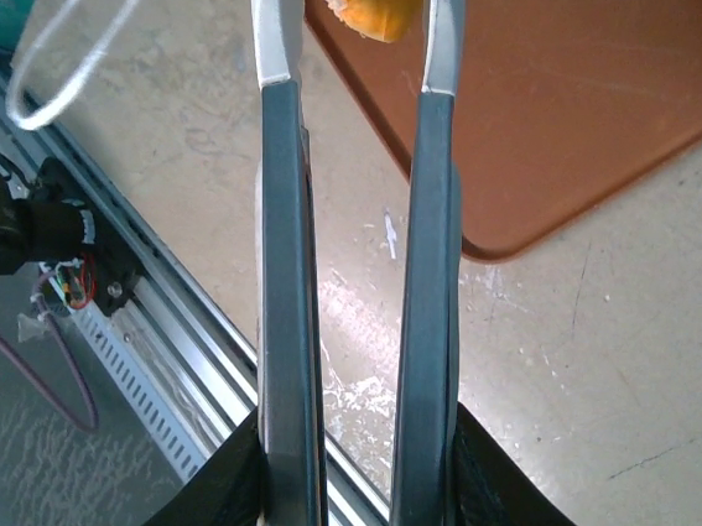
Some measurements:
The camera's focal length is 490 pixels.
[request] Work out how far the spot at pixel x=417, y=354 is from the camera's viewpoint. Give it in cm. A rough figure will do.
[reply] 8 cm
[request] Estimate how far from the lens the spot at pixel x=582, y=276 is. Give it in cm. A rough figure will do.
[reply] 29 cm
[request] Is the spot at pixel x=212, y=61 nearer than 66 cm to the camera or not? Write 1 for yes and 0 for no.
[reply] 1
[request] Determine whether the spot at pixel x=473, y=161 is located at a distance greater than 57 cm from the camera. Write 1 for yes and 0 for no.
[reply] 0
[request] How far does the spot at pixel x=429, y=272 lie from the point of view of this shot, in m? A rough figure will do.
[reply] 0.08 m
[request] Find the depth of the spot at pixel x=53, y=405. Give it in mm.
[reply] 544 mm
